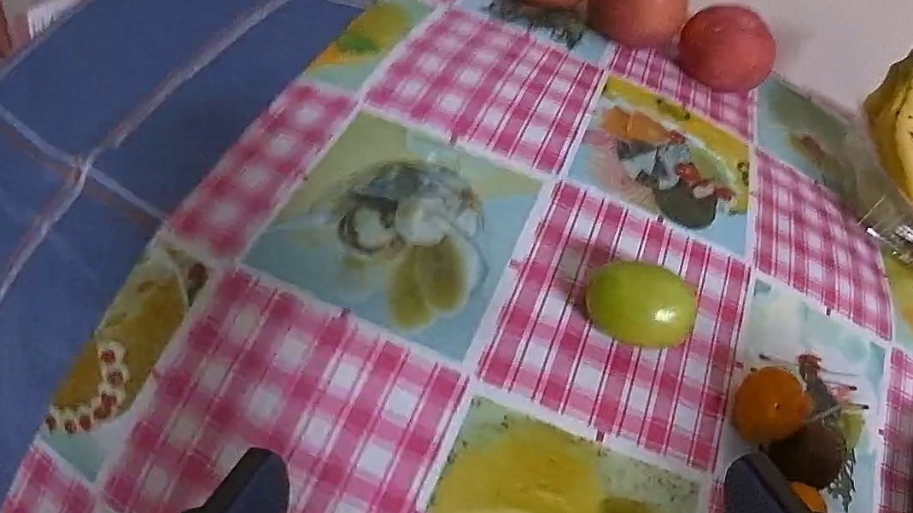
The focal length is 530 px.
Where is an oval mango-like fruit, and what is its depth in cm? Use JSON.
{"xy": [642, 304], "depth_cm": 21.7}
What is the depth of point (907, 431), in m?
0.253
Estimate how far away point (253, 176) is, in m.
0.244
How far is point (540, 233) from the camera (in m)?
0.262
